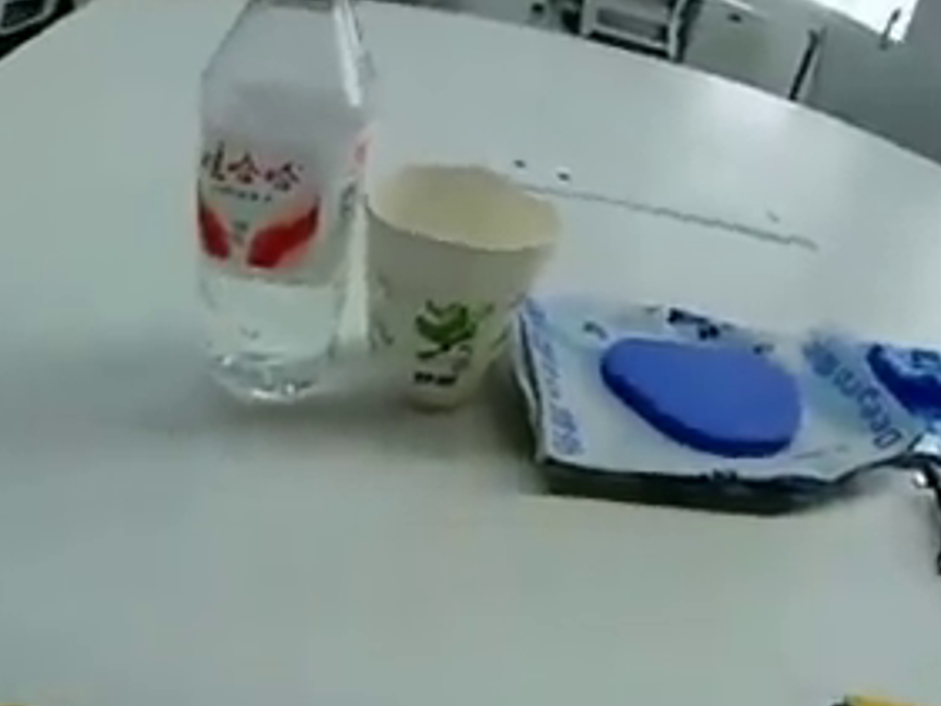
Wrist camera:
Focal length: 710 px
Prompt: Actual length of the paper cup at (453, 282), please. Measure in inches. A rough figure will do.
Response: Somewhere around 4in.

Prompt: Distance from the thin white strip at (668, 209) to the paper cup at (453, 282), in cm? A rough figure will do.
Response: Close to 33cm.

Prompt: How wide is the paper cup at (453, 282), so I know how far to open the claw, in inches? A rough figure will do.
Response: Around 2in, I'd say.

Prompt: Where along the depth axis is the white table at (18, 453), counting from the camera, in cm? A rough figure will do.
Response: Roughly 23cm from the viewpoint.

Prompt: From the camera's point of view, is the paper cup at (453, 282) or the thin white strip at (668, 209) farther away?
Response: Farther: the thin white strip

